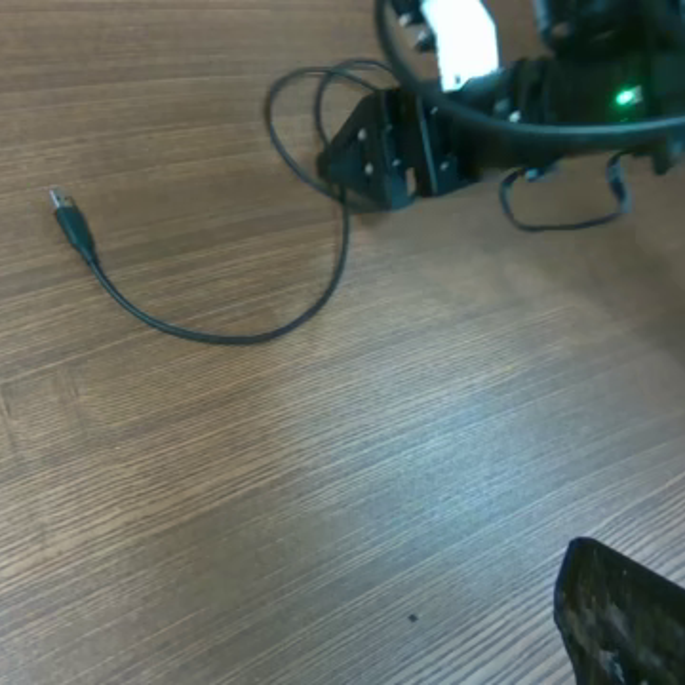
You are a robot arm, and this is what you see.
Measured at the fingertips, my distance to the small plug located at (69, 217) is 32.1 centimeters.
